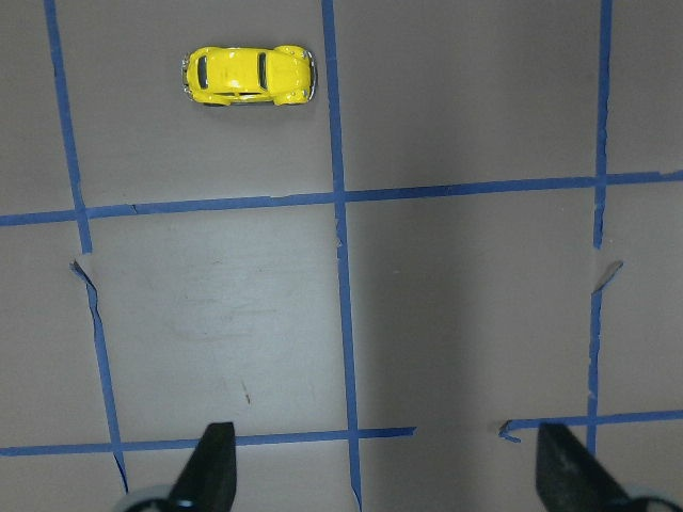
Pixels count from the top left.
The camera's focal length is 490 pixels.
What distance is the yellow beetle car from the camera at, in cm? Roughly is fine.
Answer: ~41 cm.
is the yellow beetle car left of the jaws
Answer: Yes.
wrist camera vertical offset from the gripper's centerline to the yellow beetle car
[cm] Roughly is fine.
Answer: Up: 18 cm.
